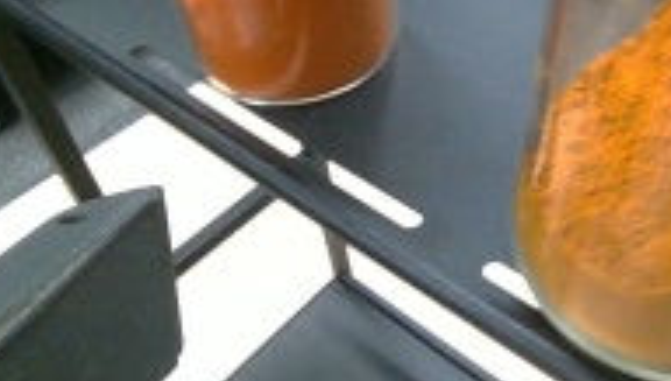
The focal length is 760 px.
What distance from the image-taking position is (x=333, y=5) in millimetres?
192

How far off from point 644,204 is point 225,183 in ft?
1.653

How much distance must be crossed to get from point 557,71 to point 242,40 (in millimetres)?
102

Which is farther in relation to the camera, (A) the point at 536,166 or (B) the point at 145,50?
(B) the point at 145,50

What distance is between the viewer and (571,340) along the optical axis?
0.141 metres

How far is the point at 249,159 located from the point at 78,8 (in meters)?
0.099

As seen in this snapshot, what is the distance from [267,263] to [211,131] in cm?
33.7

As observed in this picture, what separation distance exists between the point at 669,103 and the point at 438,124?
0.101 meters

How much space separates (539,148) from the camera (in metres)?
0.129

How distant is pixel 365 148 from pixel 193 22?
0.184 feet

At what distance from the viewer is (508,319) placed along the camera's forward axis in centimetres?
14.8

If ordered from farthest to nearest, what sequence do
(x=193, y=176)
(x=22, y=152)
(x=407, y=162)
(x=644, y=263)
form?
1. (x=22, y=152)
2. (x=193, y=176)
3. (x=407, y=162)
4. (x=644, y=263)

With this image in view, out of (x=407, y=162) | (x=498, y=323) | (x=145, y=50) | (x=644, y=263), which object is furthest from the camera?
(x=145, y=50)

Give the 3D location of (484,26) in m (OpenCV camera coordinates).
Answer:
(0.044, -0.049, 0.222)

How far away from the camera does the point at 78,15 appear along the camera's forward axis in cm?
24.9

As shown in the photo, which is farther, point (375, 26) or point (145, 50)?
point (145, 50)

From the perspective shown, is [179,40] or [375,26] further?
[179,40]

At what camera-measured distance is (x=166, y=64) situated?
0.228m

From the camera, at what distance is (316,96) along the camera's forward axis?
20.8 cm

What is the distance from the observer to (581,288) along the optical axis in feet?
0.422

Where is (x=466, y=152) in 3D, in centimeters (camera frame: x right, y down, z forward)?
(3.3, -1.0, 18.9)

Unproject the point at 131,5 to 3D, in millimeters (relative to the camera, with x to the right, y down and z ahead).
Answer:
(-63, -58, 250)

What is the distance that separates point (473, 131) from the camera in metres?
0.194
